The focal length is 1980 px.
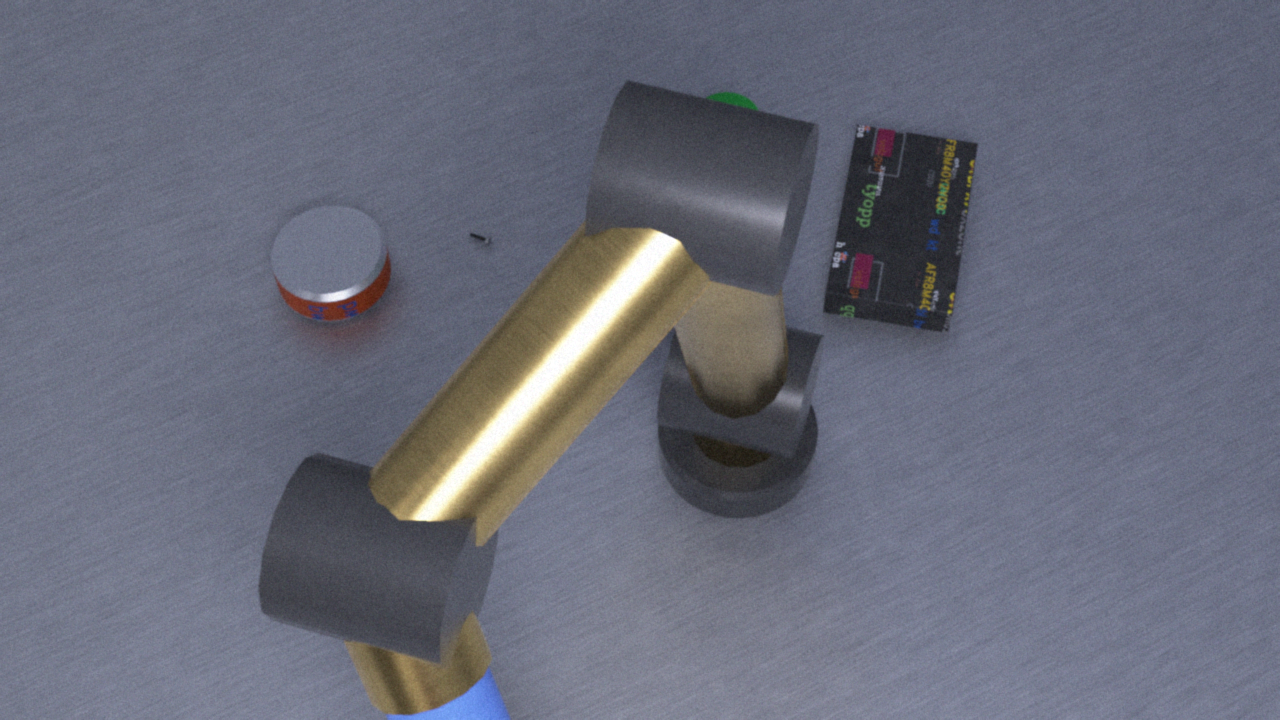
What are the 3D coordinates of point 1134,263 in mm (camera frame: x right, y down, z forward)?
(369, -72, 1479)

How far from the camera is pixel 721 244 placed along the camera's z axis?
91.0 centimetres

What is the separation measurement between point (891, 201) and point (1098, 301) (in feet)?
0.555

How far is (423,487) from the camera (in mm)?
932

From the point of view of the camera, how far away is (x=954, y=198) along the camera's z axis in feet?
4.847

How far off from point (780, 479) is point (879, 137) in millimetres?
308

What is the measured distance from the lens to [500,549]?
4.475ft

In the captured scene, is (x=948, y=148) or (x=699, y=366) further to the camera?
(x=948, y=148)

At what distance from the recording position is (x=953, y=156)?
149.7 centimetres

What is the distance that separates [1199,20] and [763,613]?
63.4 centimetres

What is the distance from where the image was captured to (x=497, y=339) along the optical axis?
36.93 inches

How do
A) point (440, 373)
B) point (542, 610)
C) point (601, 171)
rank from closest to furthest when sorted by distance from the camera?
point (601, 171) < point (542, 610) < point (440, 373)

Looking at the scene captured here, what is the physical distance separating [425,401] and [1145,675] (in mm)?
533

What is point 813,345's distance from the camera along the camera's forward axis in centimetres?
128.7

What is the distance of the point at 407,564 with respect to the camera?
92.4 cm

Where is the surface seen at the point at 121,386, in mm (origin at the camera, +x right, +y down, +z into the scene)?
(-375, 19, 1434)

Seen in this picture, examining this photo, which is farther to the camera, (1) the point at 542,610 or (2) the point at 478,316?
(2) the point at 478,316
